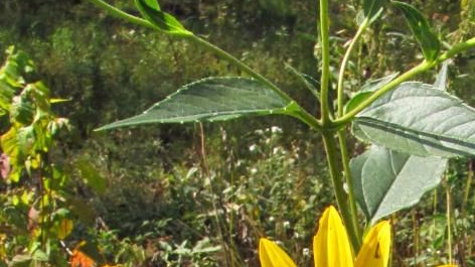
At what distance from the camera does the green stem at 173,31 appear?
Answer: 38.6 cm
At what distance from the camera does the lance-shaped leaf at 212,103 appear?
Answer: 38.2 cm
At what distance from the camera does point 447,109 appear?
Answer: 37.8 cm
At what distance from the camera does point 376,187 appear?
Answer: 43.2 cm
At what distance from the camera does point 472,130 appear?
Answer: 36.9 cm
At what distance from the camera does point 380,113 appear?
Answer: 39.2 cm
